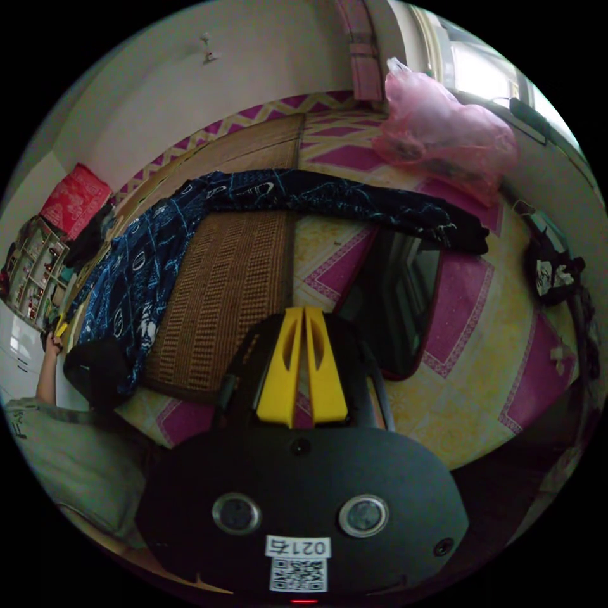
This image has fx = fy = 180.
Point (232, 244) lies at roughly 33 centimeters from the camera.
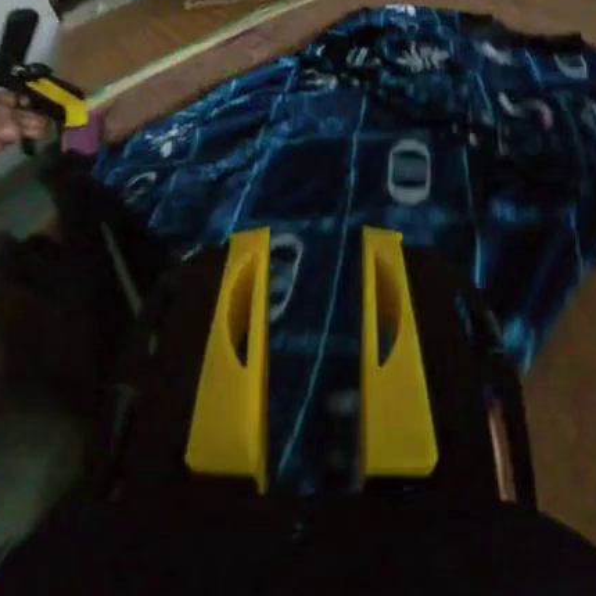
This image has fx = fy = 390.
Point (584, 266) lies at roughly 30 centimeters from the camera.
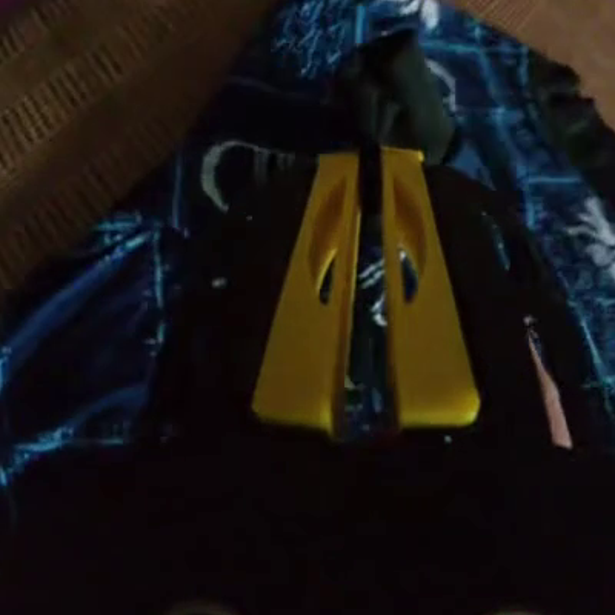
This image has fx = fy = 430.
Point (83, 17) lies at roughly 28 centimeters from the camera.
